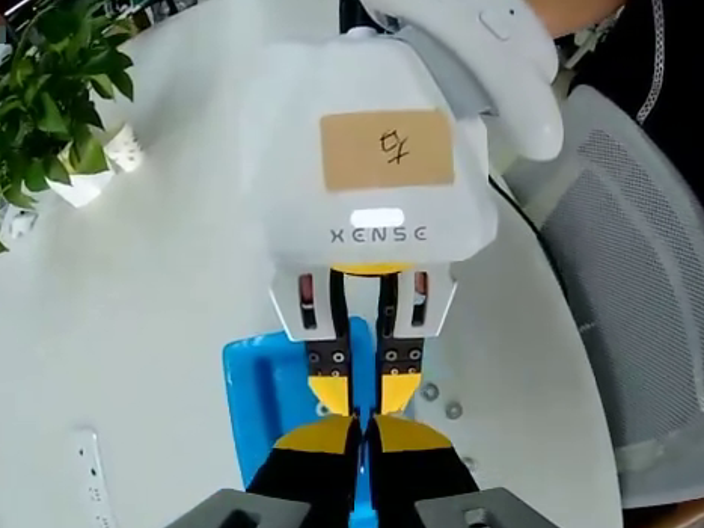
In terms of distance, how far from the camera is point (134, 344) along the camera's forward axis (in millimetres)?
302

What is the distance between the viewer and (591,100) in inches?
8.70

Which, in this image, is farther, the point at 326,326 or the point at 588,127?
the point at 588,127

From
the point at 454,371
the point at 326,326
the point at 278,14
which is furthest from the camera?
the point at 278,14

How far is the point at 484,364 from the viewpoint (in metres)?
0.263

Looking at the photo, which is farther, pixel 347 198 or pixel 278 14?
pixel 278 14

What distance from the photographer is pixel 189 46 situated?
668 mm

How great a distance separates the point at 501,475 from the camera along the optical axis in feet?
0.705

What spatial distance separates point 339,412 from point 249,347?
0.114 metres

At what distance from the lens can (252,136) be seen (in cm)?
6.4

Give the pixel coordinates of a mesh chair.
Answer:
[642, 287]

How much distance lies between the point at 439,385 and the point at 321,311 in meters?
0.170

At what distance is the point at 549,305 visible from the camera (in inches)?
10.93

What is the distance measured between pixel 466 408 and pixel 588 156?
29.1 cm

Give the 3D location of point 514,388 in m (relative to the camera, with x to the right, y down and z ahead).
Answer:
(0.149, 0.114, 0.249)

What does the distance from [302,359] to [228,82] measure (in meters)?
0.534

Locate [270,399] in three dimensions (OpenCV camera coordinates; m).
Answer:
(-0.075, 0.122, 0.264)

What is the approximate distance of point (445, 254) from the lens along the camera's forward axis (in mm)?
64

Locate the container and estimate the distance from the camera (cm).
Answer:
[258, 379], 27.0 cm
